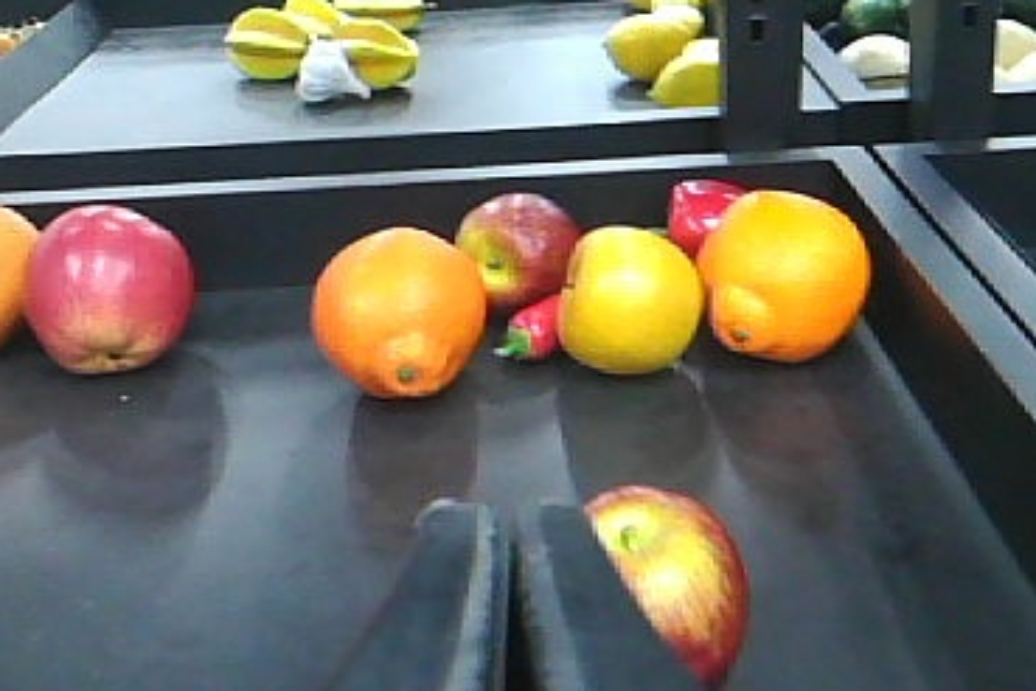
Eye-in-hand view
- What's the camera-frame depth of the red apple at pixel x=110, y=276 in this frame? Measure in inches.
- The red apple at pixel x=110, y=276 sits about 30.7 in away.
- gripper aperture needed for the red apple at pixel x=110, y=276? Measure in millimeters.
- I'd put it at 93 mm.
